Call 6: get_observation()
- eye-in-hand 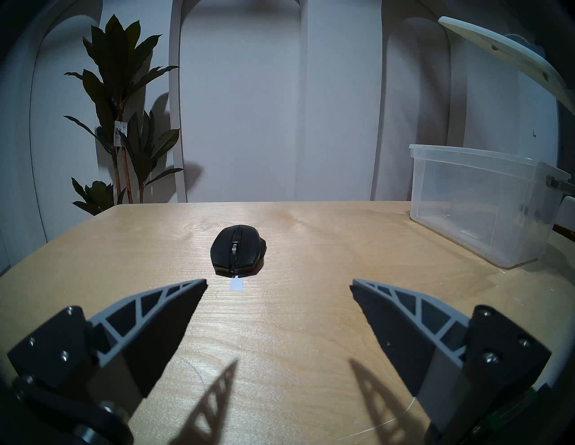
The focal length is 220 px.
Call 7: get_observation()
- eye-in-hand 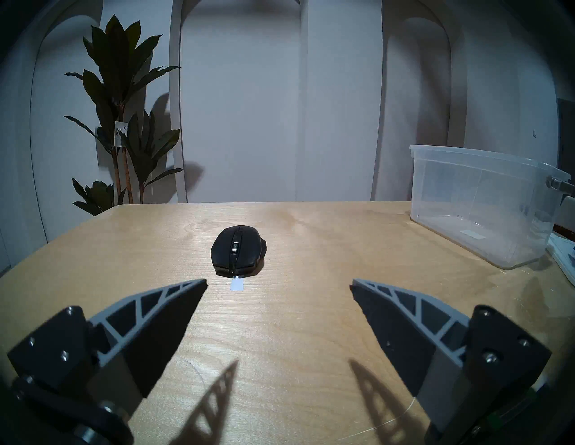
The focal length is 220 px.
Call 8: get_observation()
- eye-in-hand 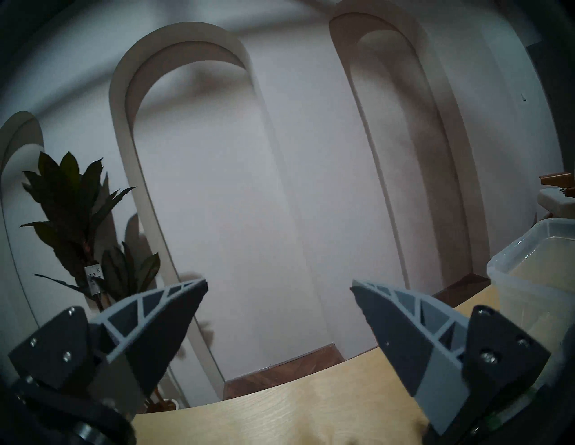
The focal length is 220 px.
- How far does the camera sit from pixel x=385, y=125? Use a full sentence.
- The camera sees pixel x=385, y=125 at a depth of 56.7 in.
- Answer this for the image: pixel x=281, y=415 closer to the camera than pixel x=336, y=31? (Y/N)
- Y
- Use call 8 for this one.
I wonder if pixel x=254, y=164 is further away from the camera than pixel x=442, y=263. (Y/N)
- N
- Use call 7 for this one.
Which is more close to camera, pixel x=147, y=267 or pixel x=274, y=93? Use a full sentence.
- Checking pixel x=147, y=267 against pixel x=274, y=93, the one with less depth is pixel x=147, y=267.
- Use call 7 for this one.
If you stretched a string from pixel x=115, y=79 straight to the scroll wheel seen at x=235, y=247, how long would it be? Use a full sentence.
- Going straight from pixel x=115, y=79 to the scroll wheel seen at x=235, y=247 covers 46.3 in.
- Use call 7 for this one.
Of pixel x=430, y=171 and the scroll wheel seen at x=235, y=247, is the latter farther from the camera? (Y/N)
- N
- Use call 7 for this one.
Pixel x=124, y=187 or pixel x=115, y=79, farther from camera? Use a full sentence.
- Looking at pixel x=124, y=187 and pixel x=115, y=79, the one further back is pixel x=124, y=187.
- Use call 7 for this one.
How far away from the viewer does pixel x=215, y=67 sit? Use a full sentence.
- The camera depth at pixel x=215, y=67 is 50.9 in.
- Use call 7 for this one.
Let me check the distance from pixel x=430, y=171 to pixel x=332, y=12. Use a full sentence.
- In the real scene, pixel x=430, y=171 and pixel x=332, y=12 are separated by 55.4 in, point to point.
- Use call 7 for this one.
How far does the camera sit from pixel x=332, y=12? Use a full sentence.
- The camera sees pixel x=332, y=12 at a depth of 44.1 in.
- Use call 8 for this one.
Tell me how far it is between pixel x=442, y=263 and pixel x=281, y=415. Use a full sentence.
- The distance of pixel x=442, y=263 from pixel x=281, y=415 is about 69.7 in.
